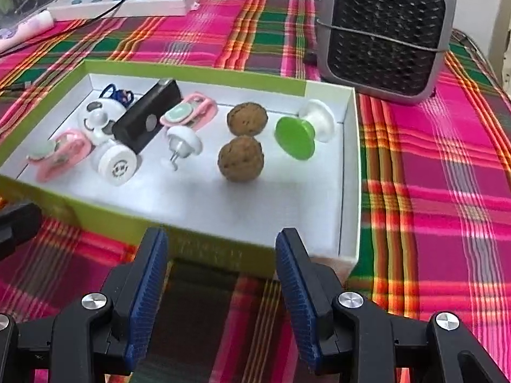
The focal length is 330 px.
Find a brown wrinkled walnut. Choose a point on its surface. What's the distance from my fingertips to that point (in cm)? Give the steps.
Where the fingertips would meet: at (221, 245), depth ≈ 12.9 cm
Brown wrinkled walnut: at (240, 160), depth ≈ 20.2 cm
Ahead = object depth − fingertip depth = 20.2 − 12.9 = 7.3 cm
Right of the fingertips ≈ 1.2 cm
Down from the fingertips ≈ -3.2 cm
Straight-line distance = √(ahead² + right² + down²) = √(7.3² + 1.2² + (-3.2)²) = 8.1 cm
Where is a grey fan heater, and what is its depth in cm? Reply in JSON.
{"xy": [387, 6], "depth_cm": 21.9}
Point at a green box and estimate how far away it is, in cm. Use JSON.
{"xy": [113, 221], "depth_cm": 17.0}
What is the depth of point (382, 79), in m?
0.26
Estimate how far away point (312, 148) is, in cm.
21.2
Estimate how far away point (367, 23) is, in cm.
23.7
